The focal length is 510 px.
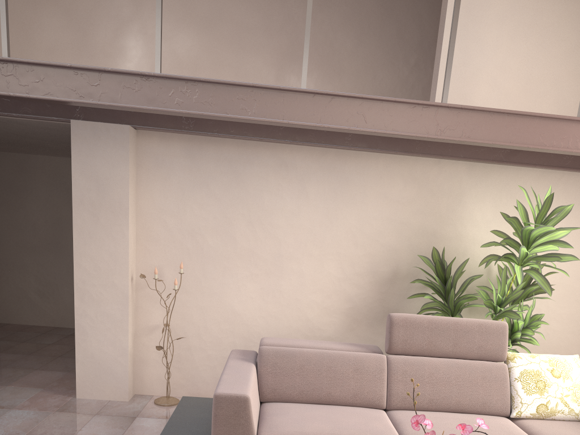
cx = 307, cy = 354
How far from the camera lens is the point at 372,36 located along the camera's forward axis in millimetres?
5318

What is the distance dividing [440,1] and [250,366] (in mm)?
4630

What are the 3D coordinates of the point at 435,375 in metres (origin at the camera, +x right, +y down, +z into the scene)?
(0.80, 0.13, 3.20)

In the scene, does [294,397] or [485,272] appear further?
[485,272]

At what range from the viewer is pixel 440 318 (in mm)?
3281

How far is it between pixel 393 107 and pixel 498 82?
4.29 feet

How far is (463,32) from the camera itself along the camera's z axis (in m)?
3.79

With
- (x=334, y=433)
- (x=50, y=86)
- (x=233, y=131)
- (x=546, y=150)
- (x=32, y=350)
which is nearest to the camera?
(x=334, y=433)

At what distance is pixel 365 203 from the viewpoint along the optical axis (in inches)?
156

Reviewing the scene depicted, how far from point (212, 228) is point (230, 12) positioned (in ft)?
9.20

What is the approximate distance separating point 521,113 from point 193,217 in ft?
7.72

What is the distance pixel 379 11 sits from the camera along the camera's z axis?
5.27 metres

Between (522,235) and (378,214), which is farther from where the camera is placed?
(378,214)

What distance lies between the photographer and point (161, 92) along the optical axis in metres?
3.06

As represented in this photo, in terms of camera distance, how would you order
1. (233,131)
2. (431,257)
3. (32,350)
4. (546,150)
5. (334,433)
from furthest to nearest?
(32,350) → (431,257) → (233,131) → (546,150) → (334,433)

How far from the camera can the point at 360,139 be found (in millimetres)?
3823

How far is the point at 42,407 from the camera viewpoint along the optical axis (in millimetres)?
3753

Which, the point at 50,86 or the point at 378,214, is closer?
the point at 50,86

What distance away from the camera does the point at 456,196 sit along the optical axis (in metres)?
3.97

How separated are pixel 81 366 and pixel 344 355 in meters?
2.10

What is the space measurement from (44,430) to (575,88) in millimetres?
4575

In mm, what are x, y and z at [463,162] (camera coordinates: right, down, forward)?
(1186, -1467, 3913)

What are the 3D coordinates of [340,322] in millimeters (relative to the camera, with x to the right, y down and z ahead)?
(269, -260, 4155)
